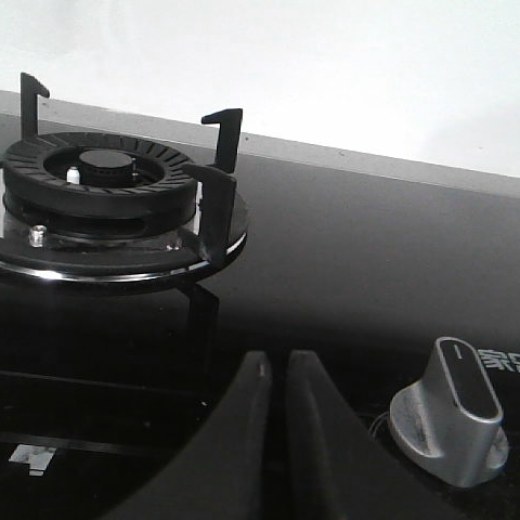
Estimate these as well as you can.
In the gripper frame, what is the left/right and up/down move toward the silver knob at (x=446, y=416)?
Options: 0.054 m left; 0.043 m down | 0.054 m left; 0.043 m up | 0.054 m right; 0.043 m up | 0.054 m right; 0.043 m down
0.054 m right; 0.043 m down
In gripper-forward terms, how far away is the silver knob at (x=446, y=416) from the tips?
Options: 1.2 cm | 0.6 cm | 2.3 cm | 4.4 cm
4.4 cm
